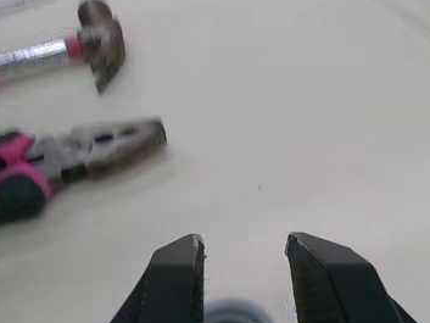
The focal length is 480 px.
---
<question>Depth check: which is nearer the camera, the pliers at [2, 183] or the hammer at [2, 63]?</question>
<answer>pliers</answer>
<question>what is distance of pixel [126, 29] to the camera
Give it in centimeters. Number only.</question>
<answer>31.0</answer>
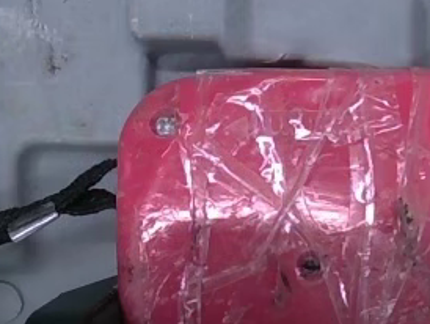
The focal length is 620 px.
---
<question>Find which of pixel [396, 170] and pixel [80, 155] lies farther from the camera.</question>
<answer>pixel [80, 155]</answer>
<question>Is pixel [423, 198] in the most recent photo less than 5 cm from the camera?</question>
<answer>no</answer>
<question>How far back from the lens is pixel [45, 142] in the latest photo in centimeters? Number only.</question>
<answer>11.0</answer>
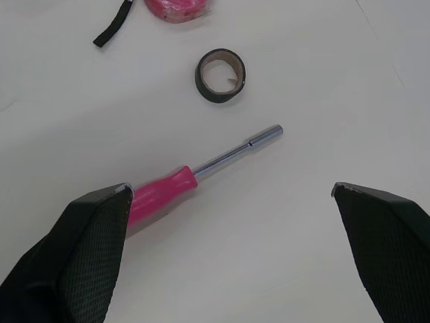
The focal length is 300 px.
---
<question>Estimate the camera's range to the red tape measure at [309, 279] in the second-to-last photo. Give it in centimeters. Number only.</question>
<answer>8.2</answer>
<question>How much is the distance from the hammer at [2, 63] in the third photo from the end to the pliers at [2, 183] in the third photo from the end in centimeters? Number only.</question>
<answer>10.4</answer>
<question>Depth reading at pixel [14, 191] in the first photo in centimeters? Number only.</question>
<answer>19.2</answer>
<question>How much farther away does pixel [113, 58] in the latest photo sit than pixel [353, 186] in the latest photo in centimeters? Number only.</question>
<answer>12.9</answer>
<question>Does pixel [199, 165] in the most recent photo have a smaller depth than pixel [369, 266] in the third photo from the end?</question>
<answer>no</answer>
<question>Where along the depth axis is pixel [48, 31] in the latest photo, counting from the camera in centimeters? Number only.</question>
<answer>21.3</answer>
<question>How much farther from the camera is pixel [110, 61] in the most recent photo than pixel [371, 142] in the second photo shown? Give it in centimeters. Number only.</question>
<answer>13.7</answer>
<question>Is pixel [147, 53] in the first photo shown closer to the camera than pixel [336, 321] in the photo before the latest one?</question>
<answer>no</answer>
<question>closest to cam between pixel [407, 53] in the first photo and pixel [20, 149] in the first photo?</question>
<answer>pixel [20, 149] in the first photo</answer>
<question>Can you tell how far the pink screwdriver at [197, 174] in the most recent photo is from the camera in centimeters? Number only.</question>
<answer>22.4</answer>
